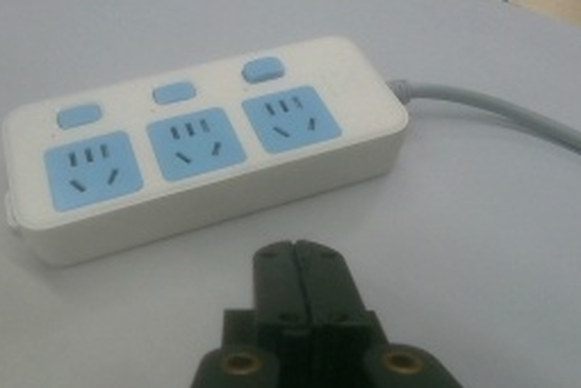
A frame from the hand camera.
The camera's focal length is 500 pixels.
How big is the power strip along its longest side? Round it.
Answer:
Approx. 17 cm.
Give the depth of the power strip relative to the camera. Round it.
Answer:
Approx. 20 cm.
